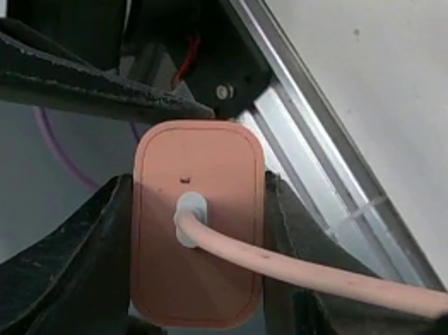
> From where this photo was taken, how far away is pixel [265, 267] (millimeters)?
95 millimeters, roughly.
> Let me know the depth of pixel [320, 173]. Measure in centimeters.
Depth: 45.6 centimeters.
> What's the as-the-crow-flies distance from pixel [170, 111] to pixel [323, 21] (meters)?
Roughly 0.301 meters in a straight line.
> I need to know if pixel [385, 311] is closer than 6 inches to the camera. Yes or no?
Yes.
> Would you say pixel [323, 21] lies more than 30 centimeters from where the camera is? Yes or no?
Yes.
